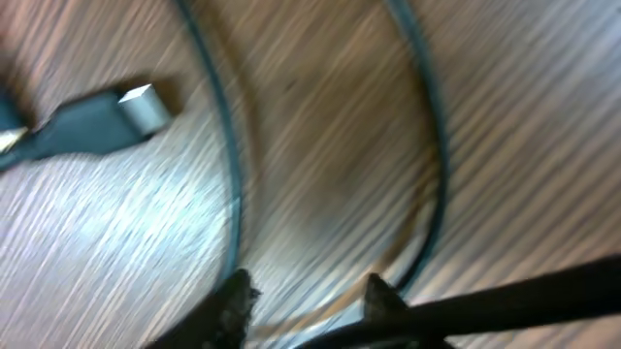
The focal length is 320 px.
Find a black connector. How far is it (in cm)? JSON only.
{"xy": [109, 121], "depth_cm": 10.6}
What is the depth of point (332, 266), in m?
0.130
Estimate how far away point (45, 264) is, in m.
0.127
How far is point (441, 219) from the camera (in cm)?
12.6
